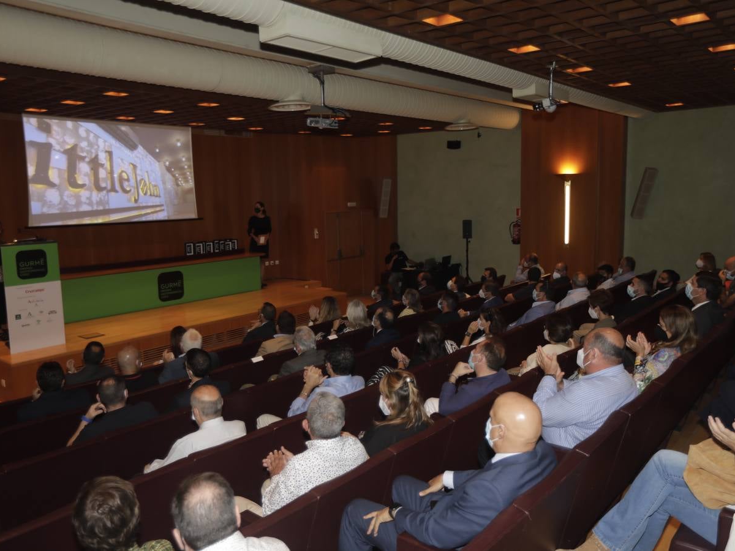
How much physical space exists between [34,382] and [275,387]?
3.98 m

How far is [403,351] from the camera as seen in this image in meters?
5.46

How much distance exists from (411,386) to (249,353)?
126 inches

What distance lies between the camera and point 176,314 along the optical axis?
9.12 metres

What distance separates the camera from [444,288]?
12.4 m

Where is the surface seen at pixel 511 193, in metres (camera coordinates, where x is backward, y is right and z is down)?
(-12.12, 2.99, -1.69)

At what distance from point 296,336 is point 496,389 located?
6.36 feet

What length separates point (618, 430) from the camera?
2.71 meters

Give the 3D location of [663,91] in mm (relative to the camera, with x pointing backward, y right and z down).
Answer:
(-7757, 3927, -2446)

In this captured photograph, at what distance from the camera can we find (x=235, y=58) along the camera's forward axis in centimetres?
590

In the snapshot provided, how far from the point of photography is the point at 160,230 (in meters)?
10.9

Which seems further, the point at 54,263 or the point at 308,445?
the point at 54,263

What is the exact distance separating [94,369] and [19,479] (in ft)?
7.16

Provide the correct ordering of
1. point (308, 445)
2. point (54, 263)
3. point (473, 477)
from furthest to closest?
point (54, 263) > point (308, 445) > point (473, 477)

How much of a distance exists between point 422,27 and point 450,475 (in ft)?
11.1

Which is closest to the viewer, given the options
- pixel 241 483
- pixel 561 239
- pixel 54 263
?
pixel 241 483

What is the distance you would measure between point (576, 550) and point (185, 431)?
8.32 ft

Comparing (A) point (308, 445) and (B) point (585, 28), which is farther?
(B) point (585, 28)

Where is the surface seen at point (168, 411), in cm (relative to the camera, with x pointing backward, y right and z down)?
(-459, -156, 106)

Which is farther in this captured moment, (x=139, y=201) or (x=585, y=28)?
(x=139, y=201)

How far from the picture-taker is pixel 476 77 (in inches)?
232

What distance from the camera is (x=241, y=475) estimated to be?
10.8 feet

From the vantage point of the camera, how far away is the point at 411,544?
2.30m
